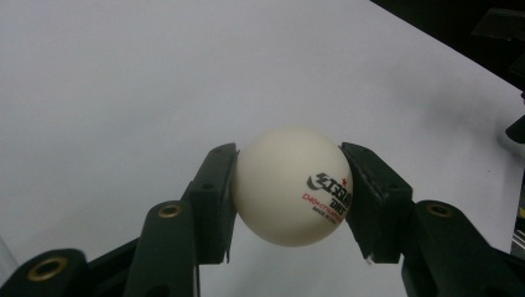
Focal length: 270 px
What's the distance to the white ball from the camera position in metres? Format: JSON

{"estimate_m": 0.068}

I'd like to know the width of the white ball. I need it in metres. Format: JSON

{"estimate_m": 0.033}

